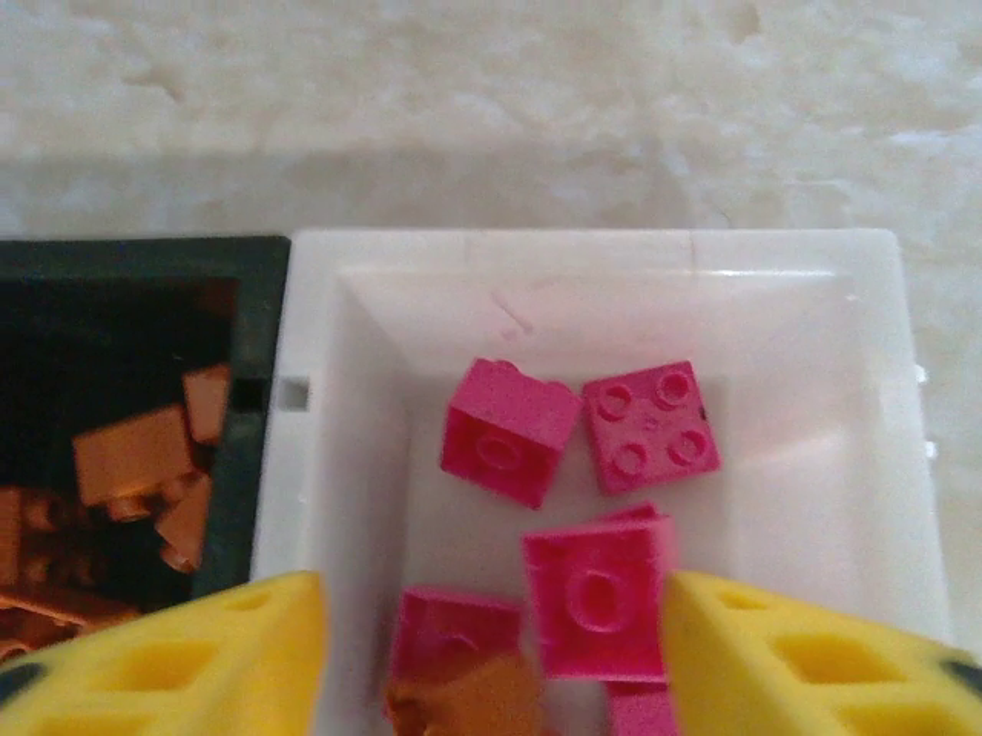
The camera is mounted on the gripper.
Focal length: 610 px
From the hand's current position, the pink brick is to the right.
